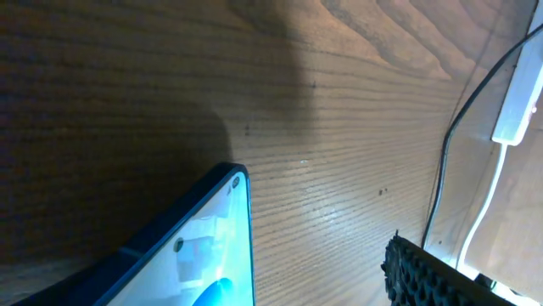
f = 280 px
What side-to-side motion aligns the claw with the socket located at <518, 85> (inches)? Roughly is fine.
right: 12
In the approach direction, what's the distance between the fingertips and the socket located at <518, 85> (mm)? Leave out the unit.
273
